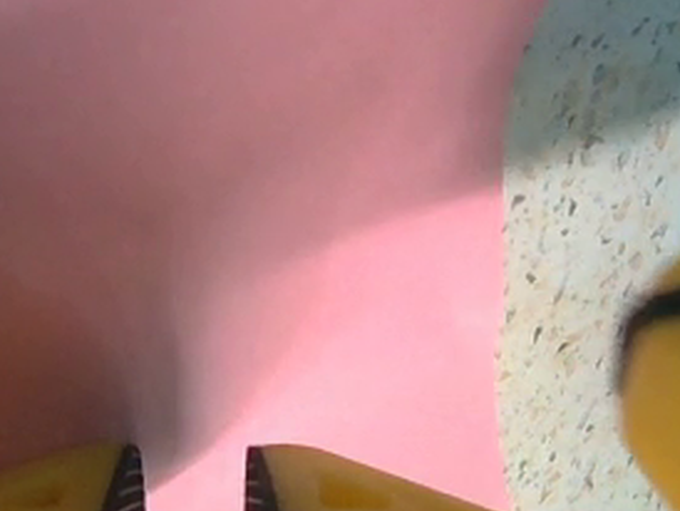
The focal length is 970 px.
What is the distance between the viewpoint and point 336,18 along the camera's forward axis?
8.6cm

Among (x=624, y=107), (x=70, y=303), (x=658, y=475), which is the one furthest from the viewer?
(x=624, y=107)

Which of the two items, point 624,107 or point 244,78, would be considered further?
point 624,107

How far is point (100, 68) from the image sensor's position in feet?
0.23

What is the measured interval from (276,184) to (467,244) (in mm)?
37

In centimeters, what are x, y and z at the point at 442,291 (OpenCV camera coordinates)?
(1.2, 0.4, 12.1)

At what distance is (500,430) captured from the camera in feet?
0.48

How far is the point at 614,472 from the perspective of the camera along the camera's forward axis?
0.606 feet

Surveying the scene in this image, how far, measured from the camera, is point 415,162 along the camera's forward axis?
0.345ft

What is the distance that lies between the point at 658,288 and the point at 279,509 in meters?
0.04

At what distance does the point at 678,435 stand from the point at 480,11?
45mm

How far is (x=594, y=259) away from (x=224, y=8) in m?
0.09

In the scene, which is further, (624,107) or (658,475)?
(624,107)

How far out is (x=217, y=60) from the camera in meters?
0.08

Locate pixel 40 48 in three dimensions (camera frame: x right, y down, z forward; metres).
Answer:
(-0.021, -0.015, 0.066)

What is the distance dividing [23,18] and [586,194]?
91mm

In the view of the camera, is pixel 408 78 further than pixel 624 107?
No

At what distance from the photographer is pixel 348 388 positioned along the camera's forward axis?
0.376 ft

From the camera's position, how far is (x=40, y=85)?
0.07 m

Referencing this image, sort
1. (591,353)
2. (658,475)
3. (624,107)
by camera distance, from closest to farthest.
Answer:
1. (658,475)
2. (624,107)
3. (591,353)

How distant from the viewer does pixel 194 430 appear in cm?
9.8

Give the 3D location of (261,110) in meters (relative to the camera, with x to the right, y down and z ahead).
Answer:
(-0.007, -0.013, 0.084)
